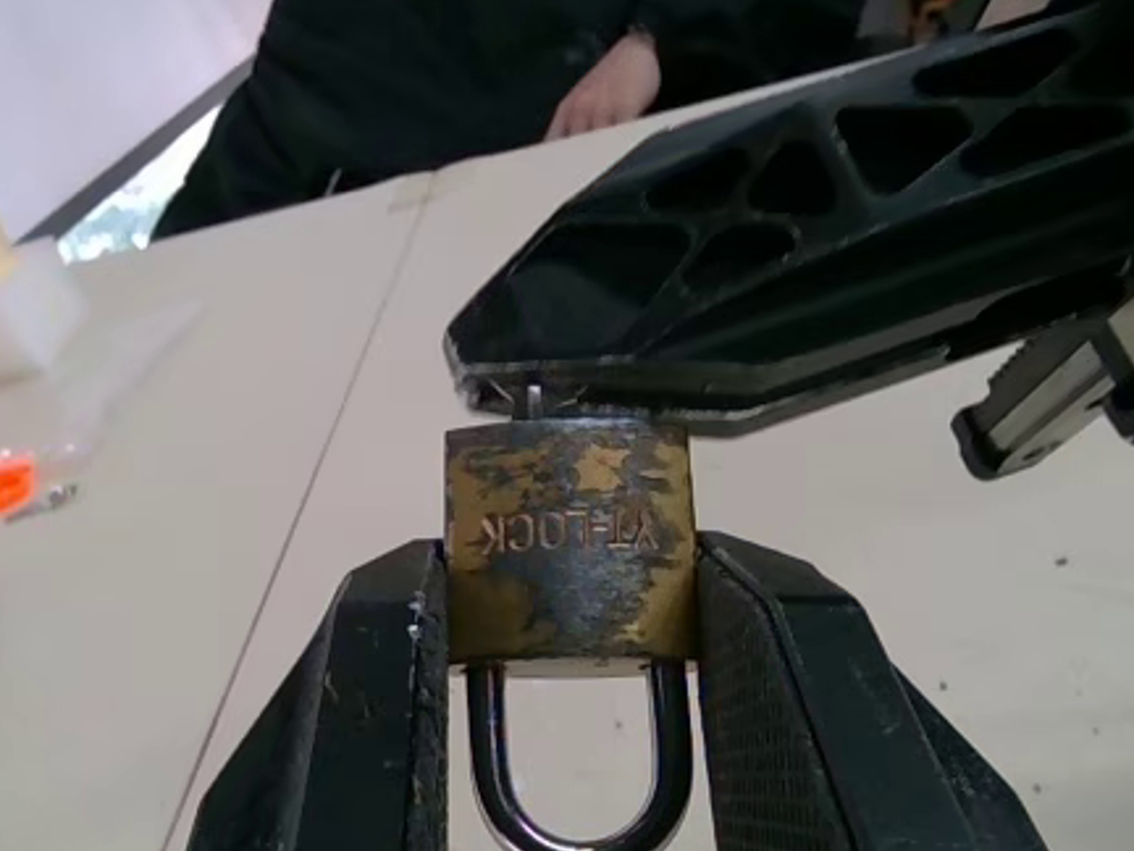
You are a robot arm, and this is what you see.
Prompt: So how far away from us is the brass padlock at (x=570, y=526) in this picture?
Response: Approximately 9.2 centimetres.

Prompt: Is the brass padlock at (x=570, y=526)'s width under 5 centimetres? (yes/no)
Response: Yes.

